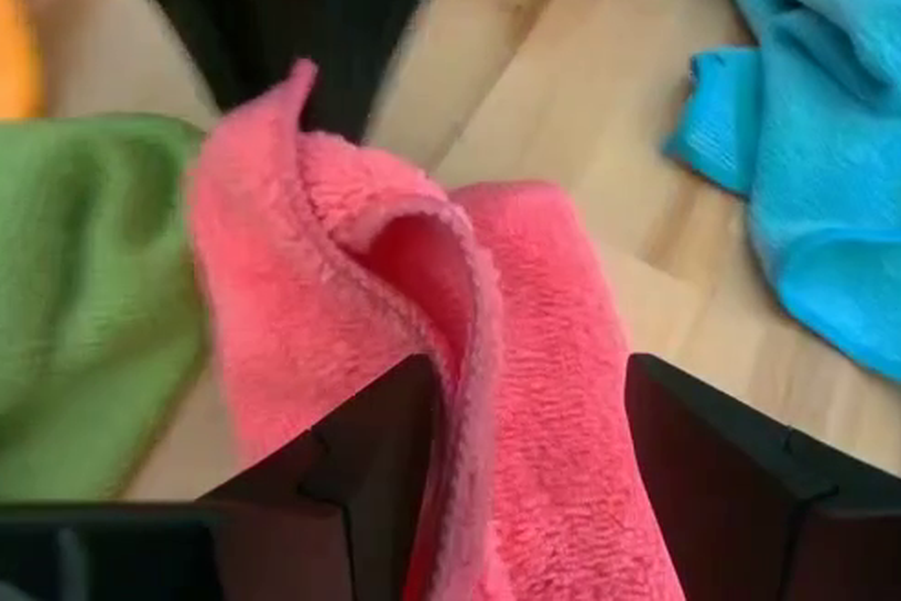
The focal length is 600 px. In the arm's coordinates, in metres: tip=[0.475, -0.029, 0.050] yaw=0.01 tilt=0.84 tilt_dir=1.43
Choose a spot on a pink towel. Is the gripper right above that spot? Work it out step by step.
Pink towel: pixel (515, 363)
Spot straight below the gripper: (505, 416)
Offset right in the picture ≈ 0.002 m
Offset up in the picture ≈ 0.013 m
Picture right, in the arm's axes = (cos(yaw), sin(yaw)) = (cos(0.01), sin(0.01)) = (1.000, 0.010)
Picture up, in the arm's axes = (-sin(yaw), cos(yaw)) = (-0.010, 1.000)
Move = offset right · picture right + offset up · picture up = 0.002 · (1.000, 0.010) + 0.013 · (-0.010, 1.000) = (0.002, 0.013) m
Goal = tip + move = (0.475, -0.029) + (0.002, 0.013) = (0.477, -0.016) m
Distance to move = √(0.002² + 0.013²) = 0.013 m
Lined up (within 0.02 m)? 0.013 < 0.02, so yes
